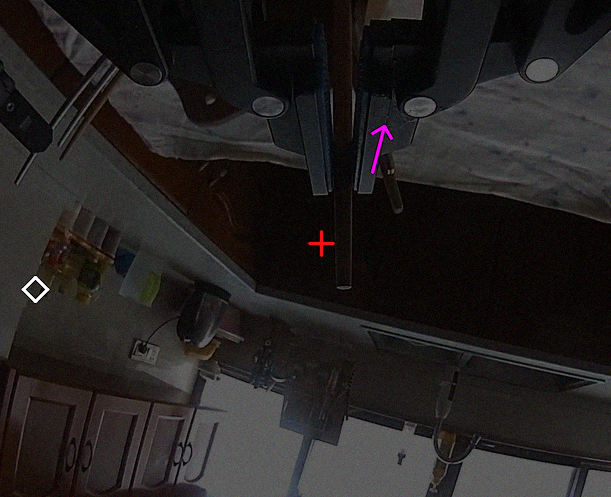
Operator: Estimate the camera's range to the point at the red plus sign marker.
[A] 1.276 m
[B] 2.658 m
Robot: A
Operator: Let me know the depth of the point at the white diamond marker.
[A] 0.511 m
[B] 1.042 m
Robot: B
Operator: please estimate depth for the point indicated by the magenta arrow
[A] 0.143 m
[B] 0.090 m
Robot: B
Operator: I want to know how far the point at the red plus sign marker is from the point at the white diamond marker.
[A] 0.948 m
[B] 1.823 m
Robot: A
